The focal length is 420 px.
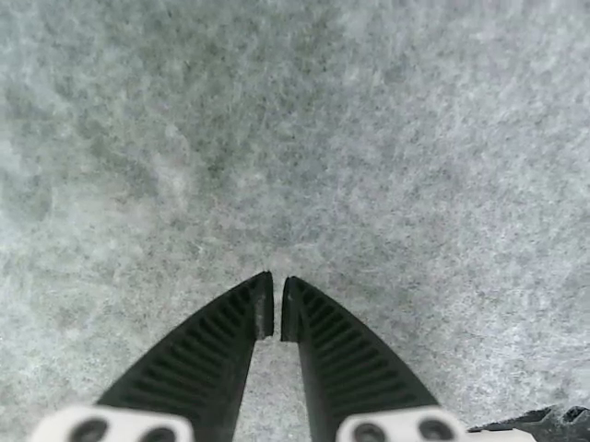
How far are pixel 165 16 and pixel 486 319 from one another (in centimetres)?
16.0

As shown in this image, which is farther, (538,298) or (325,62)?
(538,298)

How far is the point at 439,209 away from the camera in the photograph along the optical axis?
14.9 cm

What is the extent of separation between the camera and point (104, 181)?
0.495 feet

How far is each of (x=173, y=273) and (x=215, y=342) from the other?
7.3cm

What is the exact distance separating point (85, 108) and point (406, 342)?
0.150 m

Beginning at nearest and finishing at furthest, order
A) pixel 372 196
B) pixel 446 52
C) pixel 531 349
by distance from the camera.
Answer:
pixel 446 52, pixel 372 196, pixel 531 349

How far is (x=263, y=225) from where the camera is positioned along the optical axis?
0.154m

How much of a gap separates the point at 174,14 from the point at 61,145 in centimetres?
6.1

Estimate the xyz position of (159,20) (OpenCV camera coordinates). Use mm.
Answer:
(-39, -59, 127)

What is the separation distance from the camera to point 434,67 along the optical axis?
12.8cm

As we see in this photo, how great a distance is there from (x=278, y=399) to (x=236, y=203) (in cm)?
9.9

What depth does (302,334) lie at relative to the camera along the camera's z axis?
0.110m

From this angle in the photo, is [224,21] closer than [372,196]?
Yes

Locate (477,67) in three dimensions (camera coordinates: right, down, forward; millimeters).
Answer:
(57, -45, 127)

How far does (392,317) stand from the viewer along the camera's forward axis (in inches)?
6.68

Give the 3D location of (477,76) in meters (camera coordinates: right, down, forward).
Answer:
(0.057, -0.042, 0.128)

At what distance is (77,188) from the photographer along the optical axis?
15.3cm

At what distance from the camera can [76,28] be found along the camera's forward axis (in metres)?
0.129

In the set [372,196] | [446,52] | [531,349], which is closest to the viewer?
[446,52]

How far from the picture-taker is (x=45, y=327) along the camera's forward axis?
0.185 meters
